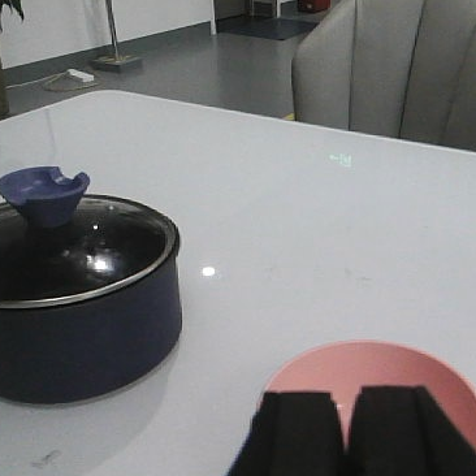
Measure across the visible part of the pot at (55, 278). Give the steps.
Physical size ≈ 16.9 cm
Edges: (50, 167), (50, 402)
Size in pixels = 402 - 167 = 235 px
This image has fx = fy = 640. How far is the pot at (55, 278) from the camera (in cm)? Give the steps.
Depth = focal length · physical size / size in pixels = 640 · 16.9 / 235 = 46.0 cm
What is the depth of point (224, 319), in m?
0.550
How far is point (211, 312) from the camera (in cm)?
55.8
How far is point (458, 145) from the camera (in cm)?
133.6
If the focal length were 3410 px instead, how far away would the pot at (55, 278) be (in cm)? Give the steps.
Depth = focal length · physical size / size in pixels = 3410 · 16.9 / 235 = 245.2 cm
